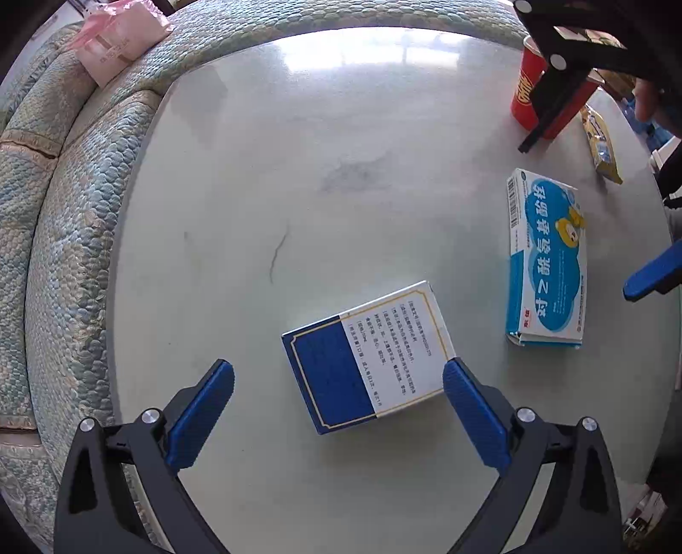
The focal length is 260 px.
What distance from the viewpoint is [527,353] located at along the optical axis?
0.439 feet

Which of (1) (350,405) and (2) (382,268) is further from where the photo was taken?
(2) (382,268)

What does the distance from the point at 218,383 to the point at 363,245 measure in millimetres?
111

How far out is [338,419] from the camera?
0.410 feet

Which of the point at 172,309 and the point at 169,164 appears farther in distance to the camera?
the point at 169,164

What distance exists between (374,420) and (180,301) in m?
0.16

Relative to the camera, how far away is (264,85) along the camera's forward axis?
0.19 m

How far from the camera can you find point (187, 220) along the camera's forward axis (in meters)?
0.18

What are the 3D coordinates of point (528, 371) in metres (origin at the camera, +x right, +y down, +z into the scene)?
(0.125, 0.056, 0.132)

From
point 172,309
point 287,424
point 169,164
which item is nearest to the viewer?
point 287,424

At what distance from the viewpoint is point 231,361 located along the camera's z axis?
15.9 centimetres

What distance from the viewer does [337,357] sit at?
0.13 meters

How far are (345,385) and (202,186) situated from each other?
184 millimetres

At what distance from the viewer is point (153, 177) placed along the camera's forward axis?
0.643 feet

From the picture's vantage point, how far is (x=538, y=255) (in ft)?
0.40

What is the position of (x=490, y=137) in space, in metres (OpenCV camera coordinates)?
(0.121, -0.118, 0.157)

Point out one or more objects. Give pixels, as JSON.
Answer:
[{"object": "round pale glossy tabletop", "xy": [354, 47]}]

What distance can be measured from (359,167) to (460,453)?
0.20 meters
